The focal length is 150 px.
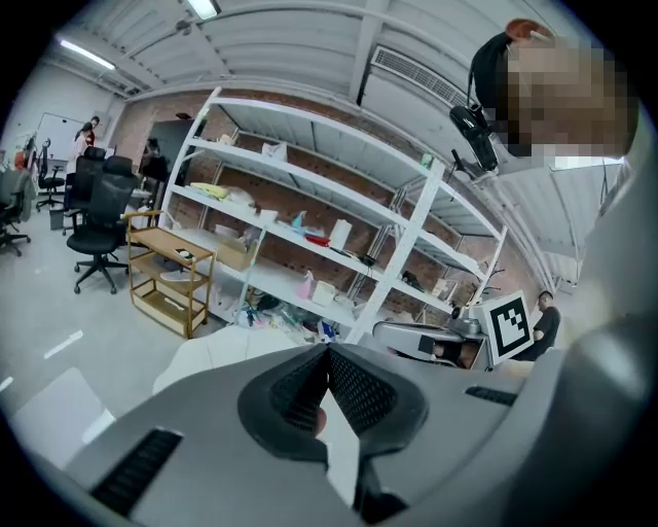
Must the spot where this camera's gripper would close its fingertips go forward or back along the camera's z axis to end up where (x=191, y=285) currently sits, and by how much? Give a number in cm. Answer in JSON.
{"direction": "forward", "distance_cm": 65.9}

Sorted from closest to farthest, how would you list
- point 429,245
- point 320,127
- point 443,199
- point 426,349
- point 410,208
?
point 426,349 < point 320,127 < point 443,199 < point 429,245 < point 410,208

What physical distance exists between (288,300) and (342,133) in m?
1.303

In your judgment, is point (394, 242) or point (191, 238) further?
point (394, 242)

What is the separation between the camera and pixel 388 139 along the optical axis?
4.394ft

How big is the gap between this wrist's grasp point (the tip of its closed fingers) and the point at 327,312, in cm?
113.9

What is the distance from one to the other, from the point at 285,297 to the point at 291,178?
3.214 feet

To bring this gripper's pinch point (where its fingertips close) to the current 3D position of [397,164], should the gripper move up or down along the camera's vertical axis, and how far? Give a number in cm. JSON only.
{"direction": "up", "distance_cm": 81.9}

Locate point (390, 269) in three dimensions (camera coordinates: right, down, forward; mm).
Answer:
(452, 37, 1083)

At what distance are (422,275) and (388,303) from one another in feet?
1.772

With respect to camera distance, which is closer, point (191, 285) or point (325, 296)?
point (191, 285)

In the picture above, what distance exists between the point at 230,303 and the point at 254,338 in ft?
2.460

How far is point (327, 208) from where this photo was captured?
1.553 metres

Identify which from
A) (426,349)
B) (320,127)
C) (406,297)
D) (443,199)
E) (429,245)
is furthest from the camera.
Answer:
(406,297)

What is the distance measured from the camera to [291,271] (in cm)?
166.3

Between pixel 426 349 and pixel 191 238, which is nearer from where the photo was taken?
pixel 426 349

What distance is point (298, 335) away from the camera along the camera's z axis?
4.491 ft

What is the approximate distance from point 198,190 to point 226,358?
48.75 inches

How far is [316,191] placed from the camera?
1.339 meters

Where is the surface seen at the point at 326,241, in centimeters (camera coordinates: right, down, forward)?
(-1.0, -16.3, 110.9)

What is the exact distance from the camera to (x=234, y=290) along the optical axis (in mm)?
1473

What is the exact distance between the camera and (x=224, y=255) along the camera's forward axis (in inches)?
39.85

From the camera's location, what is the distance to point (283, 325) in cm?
138.0

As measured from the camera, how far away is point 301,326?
1492 mm

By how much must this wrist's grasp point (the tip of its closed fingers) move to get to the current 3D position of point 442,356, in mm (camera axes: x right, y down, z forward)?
(133, 61, 39)

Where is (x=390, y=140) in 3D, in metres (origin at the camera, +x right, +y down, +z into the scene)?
(0.666, -1.322, 1.341)

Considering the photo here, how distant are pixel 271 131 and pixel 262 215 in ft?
2.849
